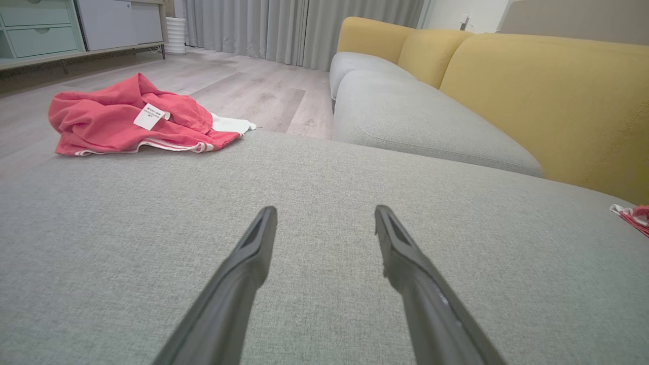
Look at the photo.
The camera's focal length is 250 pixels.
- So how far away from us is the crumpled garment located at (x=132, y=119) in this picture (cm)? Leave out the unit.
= 31.3
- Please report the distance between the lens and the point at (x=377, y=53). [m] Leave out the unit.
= 2.537
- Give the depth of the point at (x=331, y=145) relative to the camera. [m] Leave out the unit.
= 0.427
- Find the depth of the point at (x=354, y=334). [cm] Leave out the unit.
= 16.9
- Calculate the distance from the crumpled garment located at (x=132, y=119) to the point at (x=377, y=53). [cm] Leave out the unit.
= 272.2
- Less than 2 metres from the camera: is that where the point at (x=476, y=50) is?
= yes
